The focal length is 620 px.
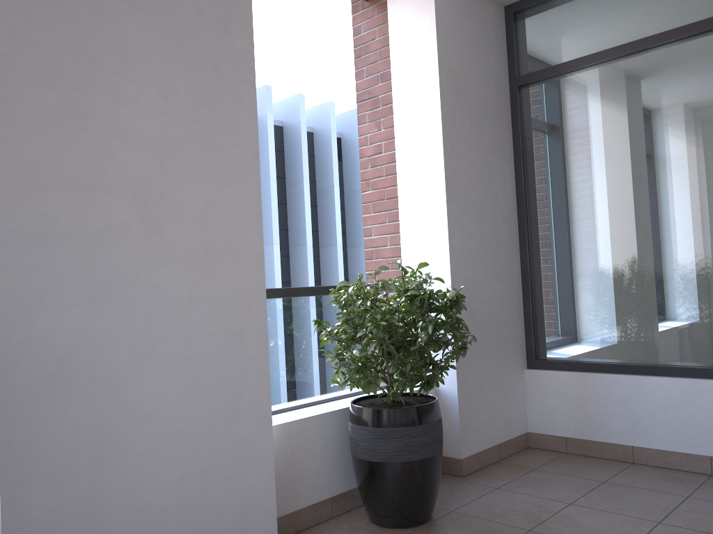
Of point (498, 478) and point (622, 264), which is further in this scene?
point (622, 264)

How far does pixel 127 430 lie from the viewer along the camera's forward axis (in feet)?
6.82

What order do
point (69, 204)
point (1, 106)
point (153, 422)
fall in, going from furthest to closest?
point (153, 422) > point (69, 204) > point (1, 106)

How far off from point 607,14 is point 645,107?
2.05ft

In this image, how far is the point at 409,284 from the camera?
2.88 m

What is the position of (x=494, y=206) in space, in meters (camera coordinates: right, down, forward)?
(0.86, -0.38, 3.85)

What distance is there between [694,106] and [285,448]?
9.13 feet

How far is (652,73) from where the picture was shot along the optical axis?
137 inches

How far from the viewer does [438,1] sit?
3554 mm

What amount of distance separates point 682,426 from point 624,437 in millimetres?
333

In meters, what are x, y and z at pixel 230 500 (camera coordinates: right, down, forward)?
(-0.48, 0.89, 2.35)

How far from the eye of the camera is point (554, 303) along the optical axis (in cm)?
390

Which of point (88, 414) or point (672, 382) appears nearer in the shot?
point (88, 414)

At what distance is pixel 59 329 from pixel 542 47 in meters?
3.32

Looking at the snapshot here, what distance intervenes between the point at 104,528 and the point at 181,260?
36.5 inches

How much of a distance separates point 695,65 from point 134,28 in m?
2.86

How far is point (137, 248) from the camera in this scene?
7.04ft

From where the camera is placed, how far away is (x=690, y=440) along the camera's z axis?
130 inches

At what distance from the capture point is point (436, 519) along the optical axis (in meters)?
2.83

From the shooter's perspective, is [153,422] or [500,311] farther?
[500,311]

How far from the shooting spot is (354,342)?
2.80m

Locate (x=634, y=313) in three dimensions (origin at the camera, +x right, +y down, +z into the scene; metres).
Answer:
(1.61, 0.27, 3.57)

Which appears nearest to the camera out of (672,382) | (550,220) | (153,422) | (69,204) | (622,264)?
(69,204)
